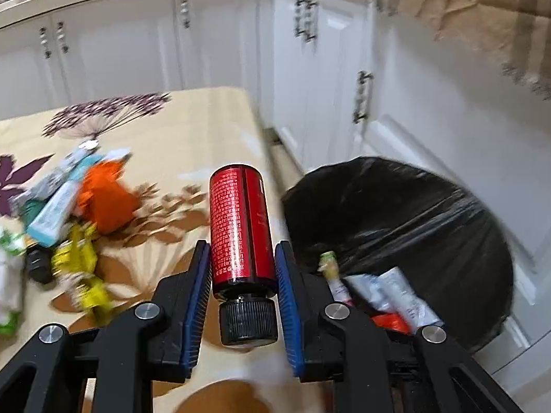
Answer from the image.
Looking at the picture, what's the actual width of the red metallic cylindrical bottle?
My estimate is 0.9 inches.
what is distance of the red metallic cylindrical bottle to the camera
4.4 inches or so.
